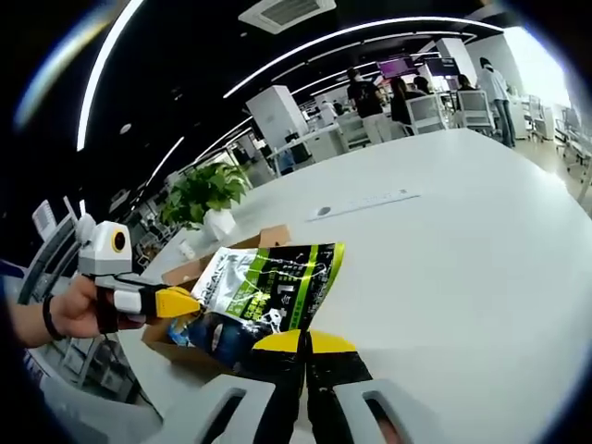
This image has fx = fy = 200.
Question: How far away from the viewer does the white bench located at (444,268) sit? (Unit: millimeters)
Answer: 218 millimeters

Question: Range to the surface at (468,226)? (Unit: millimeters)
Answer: 242 millimeters

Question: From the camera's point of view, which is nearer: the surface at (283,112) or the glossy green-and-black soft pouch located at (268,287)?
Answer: The glossy green-and-black soft pouch located at (268,287)

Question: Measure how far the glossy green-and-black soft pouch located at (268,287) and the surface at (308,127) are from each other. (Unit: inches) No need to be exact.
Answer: 219 inches

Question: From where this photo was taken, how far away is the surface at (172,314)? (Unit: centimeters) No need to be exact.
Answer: 15 centimeters

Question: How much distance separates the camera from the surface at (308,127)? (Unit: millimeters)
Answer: 4759 millimeters

